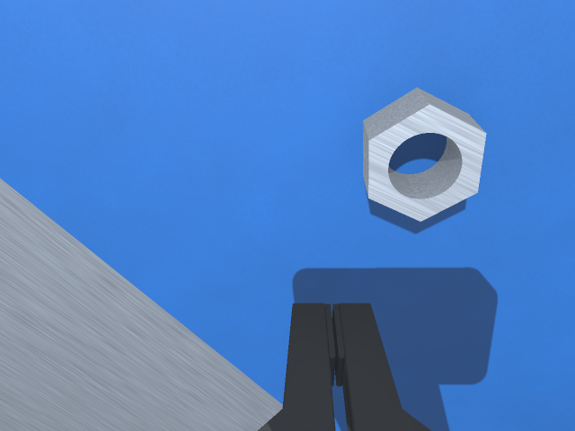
which one closer to camera, the nut located at [430, 182] or point [506, 325]? Return JSON. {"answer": "nut located at [430, 182]"}
Which is further off, point [172, 68] or point [156, 236]? Return JSON. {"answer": "point [156, 236]"}
Of point [18, 287] and point [376, 197], which sits deeper in the scene? Return JSON. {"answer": "point [18, 287]"}
What distance is point [176, 29] from the camera at in centimetres? Return JSON. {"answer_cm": 10.6}
Tell me the distance from the viewpoint to point [344, 245]. Report lengths in centimetres. Return JSON. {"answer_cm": 13.5}
How far would I have to move to get from point [376, 197] to the nut located at [430, 182] in a straight line in centimetres? Return JSON. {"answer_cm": 1.6}
